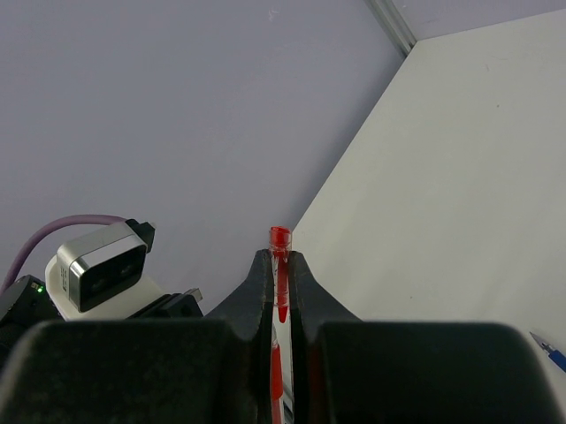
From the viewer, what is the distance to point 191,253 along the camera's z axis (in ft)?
2.132

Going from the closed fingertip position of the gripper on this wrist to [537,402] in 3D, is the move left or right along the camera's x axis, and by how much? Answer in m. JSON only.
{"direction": "right", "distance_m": 0.023}

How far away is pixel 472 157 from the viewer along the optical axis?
49.6 cm

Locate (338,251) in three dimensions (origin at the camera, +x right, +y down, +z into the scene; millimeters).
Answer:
(87, 60, 586)

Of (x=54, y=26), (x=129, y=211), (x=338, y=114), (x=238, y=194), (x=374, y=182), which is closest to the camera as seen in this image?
(x=54, y=26)

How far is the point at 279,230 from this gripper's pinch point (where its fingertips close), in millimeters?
14

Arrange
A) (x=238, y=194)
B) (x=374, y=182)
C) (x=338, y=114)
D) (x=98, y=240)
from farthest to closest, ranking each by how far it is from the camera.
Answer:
1. (x=338, y=114)
2. (x=238, y=194)
3. (x=374, y=182)
4. (x=98, y=240)

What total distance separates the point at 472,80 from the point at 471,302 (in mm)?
386

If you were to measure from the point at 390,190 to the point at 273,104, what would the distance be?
0.272 meters

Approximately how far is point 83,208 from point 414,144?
1.813ft

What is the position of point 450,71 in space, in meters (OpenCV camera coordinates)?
(0.298, -0.262, 0.624)

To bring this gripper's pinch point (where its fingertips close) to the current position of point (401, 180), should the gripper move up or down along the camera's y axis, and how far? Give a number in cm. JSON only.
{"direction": "up", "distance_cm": 7.7}

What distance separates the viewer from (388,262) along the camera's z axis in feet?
1.653

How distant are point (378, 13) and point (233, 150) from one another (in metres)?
0.423

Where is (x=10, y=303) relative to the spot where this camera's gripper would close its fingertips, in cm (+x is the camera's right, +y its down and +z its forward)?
(-17.9, 3.8, 7.5)

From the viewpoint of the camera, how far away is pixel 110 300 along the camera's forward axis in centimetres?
21.5

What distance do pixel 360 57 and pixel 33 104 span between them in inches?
23.39

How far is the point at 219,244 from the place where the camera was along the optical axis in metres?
0.673

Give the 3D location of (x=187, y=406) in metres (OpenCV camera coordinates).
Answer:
(-0.010, 0.019, 0.034)

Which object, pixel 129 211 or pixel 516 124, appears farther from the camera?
pixel 129 211

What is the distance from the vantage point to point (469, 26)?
2.108ft

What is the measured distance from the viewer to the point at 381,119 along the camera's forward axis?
691 mm

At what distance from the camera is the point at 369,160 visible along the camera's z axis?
2.144 feet

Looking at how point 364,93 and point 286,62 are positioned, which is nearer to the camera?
point 286,62

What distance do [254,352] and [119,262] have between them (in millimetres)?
156

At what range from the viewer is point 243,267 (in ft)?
2.340

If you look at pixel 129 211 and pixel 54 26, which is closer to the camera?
pixel 54 26
